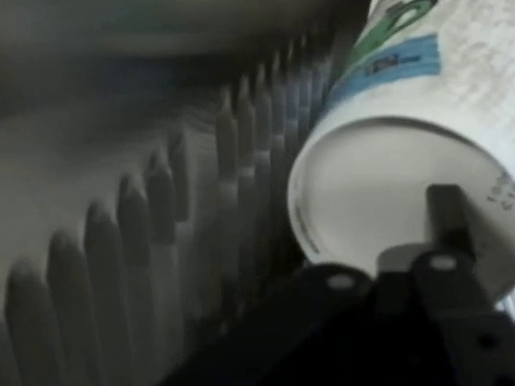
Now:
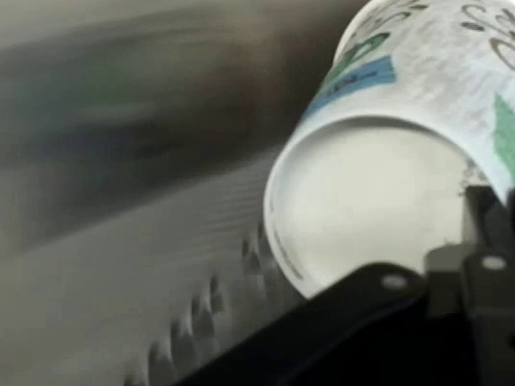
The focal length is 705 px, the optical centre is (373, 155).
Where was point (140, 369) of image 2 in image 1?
[78, 231]
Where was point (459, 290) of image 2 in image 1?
on the gripper
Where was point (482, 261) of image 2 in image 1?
on the gripper
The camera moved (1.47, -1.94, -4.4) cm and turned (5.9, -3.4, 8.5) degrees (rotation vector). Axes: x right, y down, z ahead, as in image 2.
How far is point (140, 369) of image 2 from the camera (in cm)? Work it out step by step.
In image 1: (78, 231)
Lens distortion: small
Corrected for the turn = (78, 231) rotated by (-5.9, 3.4, -8.5) degrees = (140, 343)
Disparity in y = 343 - 369 = -26 px
Pixels from centre = 343 - 155 = 188 px
Depth = (focal length · move down - pixels from centre · move ahead) / disparity = (705 · (-1.94) - 188 · (-4.4)) / (-26) = (-1367.7 - (-827.2)) / (-26) = -540.5 / (-26) = 20.8 cm
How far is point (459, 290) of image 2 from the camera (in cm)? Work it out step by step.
In image 1: it moves with the camera, so can't triangulate
Estimated depth ≈ 12.6 cm
